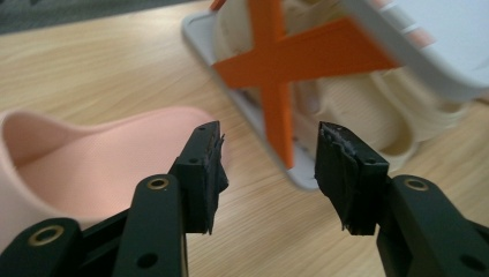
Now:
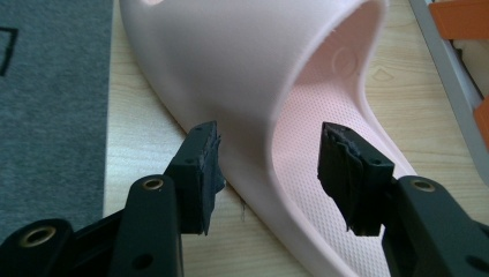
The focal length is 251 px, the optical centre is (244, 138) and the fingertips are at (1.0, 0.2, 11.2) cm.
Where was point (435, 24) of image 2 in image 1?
[223, 79]
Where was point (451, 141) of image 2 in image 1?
[260, 167]
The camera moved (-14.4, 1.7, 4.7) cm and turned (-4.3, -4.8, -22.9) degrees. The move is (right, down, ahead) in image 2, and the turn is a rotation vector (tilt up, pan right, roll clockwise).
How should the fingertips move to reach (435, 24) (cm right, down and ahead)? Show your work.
In image 1: (223, 79)
Lens distortion: small
Corrected for the turn = (223, 79) rotated by (4.3, 4.8, 22.9) degrees = (272, 60)
Disparity in x = 272 - 435 = -163 px
Pixels from centre = 272 - 244 = 28 px
Depth = (focal length × move right - pixels from centre × move ahead) / disparity = (251 × (-14.4) - 28 × 4.7) / (-163) = (-3614.4 - 131.6) / (-163) = -3746 / (-163) = 23.0 cm
Right of the camera ≈ 17.7 cm
Down from the camera ≈ -10.5 cm
From the fingertips = (right, down, depth) - fingertips = (17.7, -10.5, 23.0) - (1.0, 0.2, 11.2) = (16.7, -10.7, 11.8) cm
Between the fingers? no
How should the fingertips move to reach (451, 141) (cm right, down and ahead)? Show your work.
In image 1: (260, 167)
Lens distortion: small
Corrected for the turn = (260, 167) rotated by (4.3, 4.8, 22.9) degrees = (272, 157)
Disparity in x = 272 - 451 = -179 px
Pixels from centre = 272 - 244 = 28 px
Depth = (focal length × move right - pixels from centre × move ahead) / disparity = (251 × (-14.4) - 28 × 4.7) / (-179) = (-3614.4 - 131.6) / (-179) = -3746 / (-179) = 20.9 cm
Right of the camera ≈ 17.4 cm
Down from the camera ≈ 0.2 cm
From the fingertips = (right, down, depth) - fingertips = (17.4, 0.2, 20.9) - (1.0, 0.2, 11.2) = (16.4, 0.0, 9.7) cm
Between the fingers? no
